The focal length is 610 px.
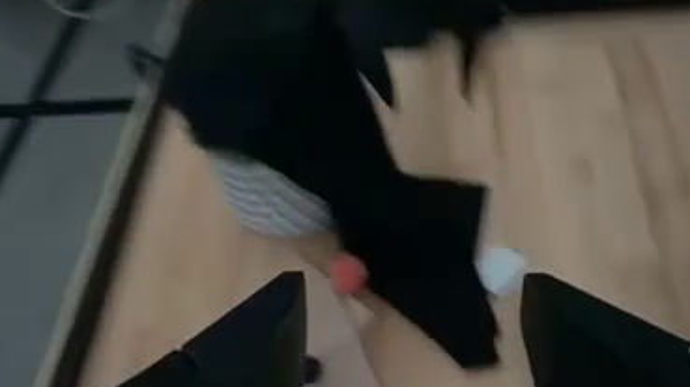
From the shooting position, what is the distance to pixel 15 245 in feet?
5.882

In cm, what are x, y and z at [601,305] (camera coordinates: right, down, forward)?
(3.8, 1.7, 8.8)

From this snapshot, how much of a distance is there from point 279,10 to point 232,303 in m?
0.276

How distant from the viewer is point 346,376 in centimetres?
51.1

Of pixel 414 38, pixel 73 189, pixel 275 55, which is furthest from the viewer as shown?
pixel 73 189

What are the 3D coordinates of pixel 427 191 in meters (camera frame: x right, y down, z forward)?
(0.084, -0.002, 0.619)

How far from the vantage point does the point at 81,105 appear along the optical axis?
2151mm

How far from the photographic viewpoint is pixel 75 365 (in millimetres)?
551

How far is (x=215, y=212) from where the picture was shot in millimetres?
660

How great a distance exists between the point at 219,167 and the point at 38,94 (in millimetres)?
1994

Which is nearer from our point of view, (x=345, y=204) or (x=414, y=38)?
(x=414, y=38)

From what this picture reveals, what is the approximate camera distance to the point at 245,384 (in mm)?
68

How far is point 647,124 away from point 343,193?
1.199ft

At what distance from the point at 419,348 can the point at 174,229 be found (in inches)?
11.68

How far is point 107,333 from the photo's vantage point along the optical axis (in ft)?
1.893

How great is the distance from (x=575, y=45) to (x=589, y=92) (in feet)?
0.276

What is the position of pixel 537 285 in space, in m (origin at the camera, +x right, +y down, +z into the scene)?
(0.032, 0.015, 0.100)

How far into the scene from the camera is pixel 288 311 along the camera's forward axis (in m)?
0.087

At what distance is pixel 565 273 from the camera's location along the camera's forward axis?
1.797 feet

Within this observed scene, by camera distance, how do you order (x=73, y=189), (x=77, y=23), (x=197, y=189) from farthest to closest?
(x=77, y=23) → (x=73, y=189) → (x=197, y=189)

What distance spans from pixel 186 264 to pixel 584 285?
1.273 ft

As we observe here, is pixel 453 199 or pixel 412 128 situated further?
pixel 412 128

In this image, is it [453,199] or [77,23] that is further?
[77,23]
